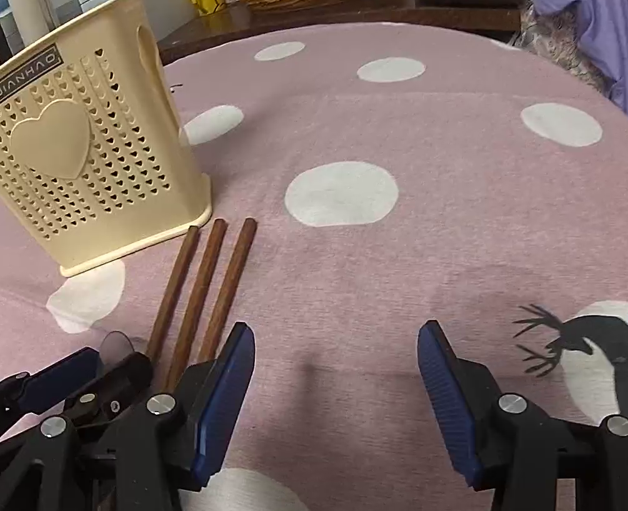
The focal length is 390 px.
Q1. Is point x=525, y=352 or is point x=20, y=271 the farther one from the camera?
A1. Probably point x=20, y=271.

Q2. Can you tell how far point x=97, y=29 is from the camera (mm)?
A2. I'd estimate 142mm.

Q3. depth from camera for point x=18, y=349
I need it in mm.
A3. Maybe 210mm.

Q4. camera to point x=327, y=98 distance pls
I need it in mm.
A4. Depth: 332mm.

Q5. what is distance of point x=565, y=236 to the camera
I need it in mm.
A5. Close to 178mm.

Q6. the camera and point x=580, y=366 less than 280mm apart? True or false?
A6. true

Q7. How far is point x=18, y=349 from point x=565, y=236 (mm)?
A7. I get 361mm.

